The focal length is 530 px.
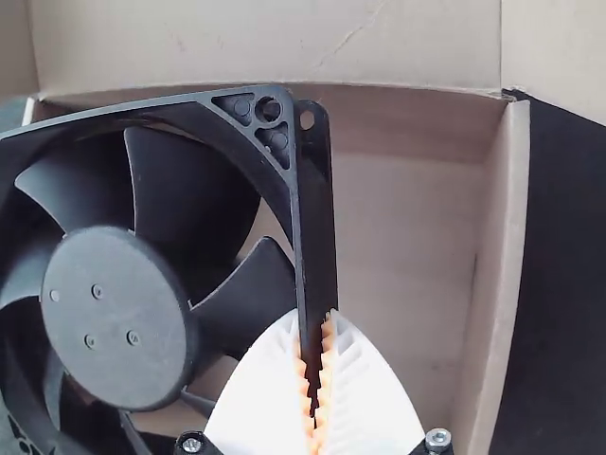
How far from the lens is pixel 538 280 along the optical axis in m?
0.205

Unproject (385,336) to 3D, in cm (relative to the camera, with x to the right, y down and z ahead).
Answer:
(3.2, 4.2, 21.9)

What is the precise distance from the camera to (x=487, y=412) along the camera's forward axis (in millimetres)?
124

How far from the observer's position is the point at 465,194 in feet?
0.699

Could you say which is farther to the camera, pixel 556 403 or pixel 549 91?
pixel 556 403

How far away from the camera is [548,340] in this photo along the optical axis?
0.202m

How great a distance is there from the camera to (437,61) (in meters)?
0.128

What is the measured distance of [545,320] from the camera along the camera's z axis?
0.203 metres

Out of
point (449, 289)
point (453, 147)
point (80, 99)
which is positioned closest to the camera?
point (80, 99)

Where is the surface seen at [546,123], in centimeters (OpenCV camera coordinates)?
(10.6, -5.2, 20.7)

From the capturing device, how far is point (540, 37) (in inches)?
4.01

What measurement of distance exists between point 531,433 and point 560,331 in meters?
0.048

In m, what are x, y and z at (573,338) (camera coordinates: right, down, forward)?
(0.116, 0.044, 0.199)

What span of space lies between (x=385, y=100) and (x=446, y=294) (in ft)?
0.324

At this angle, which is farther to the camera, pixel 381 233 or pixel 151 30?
pixel 381 233

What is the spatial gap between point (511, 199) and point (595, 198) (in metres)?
0.106

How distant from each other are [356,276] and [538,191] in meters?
0.089

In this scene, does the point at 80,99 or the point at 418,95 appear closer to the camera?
the point at 418,95

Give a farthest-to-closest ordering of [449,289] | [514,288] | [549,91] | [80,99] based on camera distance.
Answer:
[449,289], [80,99], [514,288], [549,91]

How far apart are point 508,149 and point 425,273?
0.096 m

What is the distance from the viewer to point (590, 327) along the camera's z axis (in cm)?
19.7

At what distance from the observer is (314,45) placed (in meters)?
0.135
